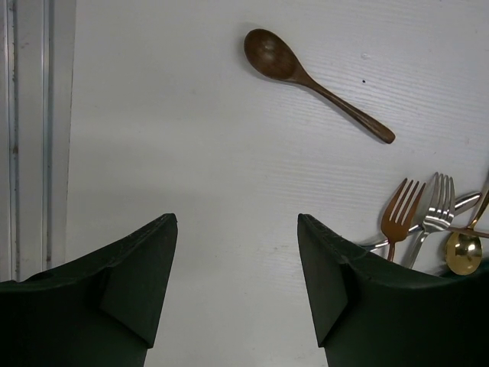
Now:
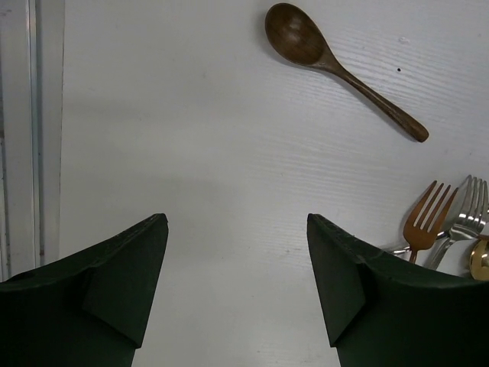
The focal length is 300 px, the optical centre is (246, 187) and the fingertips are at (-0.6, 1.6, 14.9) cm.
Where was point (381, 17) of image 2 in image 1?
[345, 38]
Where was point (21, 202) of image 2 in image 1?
[30, 211]
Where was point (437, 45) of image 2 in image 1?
[395, 60]
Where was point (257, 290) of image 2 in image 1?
[249, 287]
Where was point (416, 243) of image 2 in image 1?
[393, 236]
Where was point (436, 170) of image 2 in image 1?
[405, 168]
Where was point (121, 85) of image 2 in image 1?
[121, 102]
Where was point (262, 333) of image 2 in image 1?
[256, 330]
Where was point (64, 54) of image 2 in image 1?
[73, 78]
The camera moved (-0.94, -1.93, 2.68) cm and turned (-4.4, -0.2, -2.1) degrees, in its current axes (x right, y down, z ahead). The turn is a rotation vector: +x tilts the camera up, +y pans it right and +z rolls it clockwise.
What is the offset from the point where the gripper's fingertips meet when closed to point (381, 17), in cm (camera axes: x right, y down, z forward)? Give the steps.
Match in image 1: (345, 38)
Lens distortion: small
With the camera's turn undone = (345, 38) rotated by (4.4, 0.2, 2.1) degrees = (356, 12)
Shift in x = 356 − 381 = -25 px
Pixels from centre = 356 − 246 = 110 px
Depth = (focal length × move right − pixels from centre × move ahead) / shift = (300 × (-0.94) − 110 × 2.68) / (-25) = (-282 − 294.8) / (-25) = -576.8 / (-25) = 23.1 cm
Right of the camera ≈ 10.6 cm
Down from the camera ≈ -13.3 cm
From the fingertips = (right, down, depth) − fingertips = (10.6, -13.3, 23.1) − (-0.6, 1.6, 14.9) = (11.2, -14.9, 8.2) cm
Between the fingers? no
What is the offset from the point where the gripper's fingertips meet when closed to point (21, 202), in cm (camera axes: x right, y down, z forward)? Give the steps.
Match in image 1: (30, 211)
Lens distortion: small
With the camera's turn undone = (30, 211) rotated by (4.4, 0.2, 2.1) degrees = (32, 180)
Shift in y = 180 − 202 = -22 px
Pixels from centre = 180 − 187 = -7 px
Depth = (focal length × move down − pixels from centre × move ahead) / shift = (300 × (-1.93) − (-7) × 2.68) / (-22) = (-579 − (-18.76)) / (-22) = -560.24 / (-22) = 25.5 cm
Right of the camera ≈ -19.5 cm
Down from the camera ≈ 1.2 cm
From the fingertips = (right, down, depth) − fingertips = (-19.5, 1.2, 25.5) − (-0.6, 1.6, 14.9) = (-18.9, -0.4, 10.6) cm
Between the fingers? no
